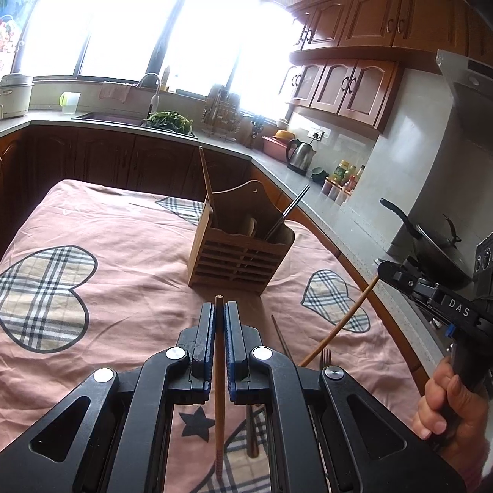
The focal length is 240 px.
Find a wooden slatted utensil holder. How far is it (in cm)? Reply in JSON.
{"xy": [228, 259], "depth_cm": 36.9}
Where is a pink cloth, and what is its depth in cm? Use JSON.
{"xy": [138, 298], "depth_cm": 32.8}
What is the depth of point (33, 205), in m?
1.186
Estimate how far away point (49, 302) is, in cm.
25.6
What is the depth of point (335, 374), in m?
0.061
